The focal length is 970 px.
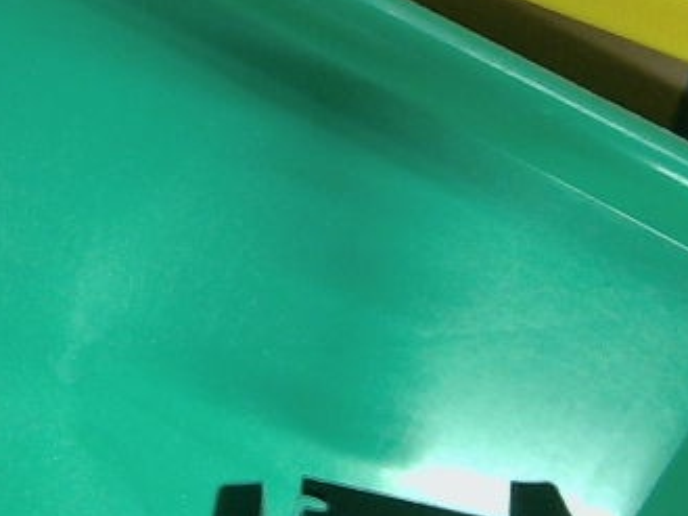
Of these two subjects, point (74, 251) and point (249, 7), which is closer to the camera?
point (249, 7)

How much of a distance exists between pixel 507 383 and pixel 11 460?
138 mm

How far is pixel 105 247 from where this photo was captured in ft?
0.844

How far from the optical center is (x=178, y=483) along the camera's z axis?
0.267 meters

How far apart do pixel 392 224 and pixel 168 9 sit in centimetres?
7.9

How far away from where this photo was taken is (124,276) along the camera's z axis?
25.8cm

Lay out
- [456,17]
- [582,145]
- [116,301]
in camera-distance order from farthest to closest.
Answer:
[116,301] → [456,17] → [582,145]

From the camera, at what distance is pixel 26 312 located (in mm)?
263

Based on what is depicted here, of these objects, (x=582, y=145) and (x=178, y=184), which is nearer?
(x=582, y=145)

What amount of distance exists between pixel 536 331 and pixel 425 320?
1.09 inches

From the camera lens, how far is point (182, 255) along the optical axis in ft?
0.838

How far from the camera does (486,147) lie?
23.9 centimetres

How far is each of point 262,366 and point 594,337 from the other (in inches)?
3.36

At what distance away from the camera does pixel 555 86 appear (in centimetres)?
21.1

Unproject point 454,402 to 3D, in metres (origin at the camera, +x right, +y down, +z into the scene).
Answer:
(0.028, 0.037, 0.254)

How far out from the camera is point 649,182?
21.6cm

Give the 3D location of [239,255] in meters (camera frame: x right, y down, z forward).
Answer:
(-0.027, -0.001, 0.254)

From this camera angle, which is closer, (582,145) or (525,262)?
(582,145)

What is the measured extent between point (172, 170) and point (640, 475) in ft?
0.468

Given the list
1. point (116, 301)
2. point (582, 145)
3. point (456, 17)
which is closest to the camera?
point (582, 145)

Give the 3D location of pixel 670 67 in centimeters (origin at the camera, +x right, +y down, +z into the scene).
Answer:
(8.0, -4.7, 23.8)

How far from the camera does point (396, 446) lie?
0.258 meters

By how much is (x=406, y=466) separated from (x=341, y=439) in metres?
0.018
